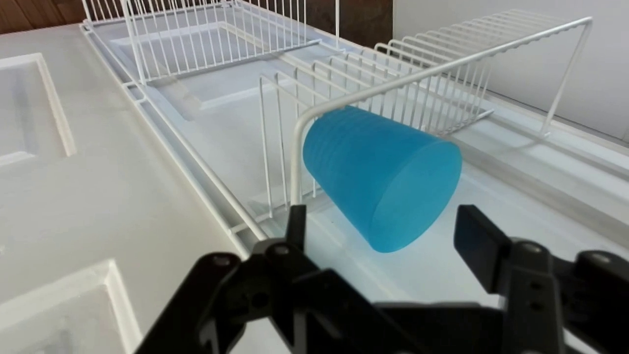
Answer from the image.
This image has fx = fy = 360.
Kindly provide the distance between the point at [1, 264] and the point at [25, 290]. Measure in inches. 1.5 in
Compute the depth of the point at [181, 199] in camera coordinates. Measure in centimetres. 29.5 cm
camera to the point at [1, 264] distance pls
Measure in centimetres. 24.6 cm
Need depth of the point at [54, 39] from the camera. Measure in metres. 0.641 m
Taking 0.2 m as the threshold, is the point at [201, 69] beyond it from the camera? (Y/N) Y
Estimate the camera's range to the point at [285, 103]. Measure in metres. 0.435 m
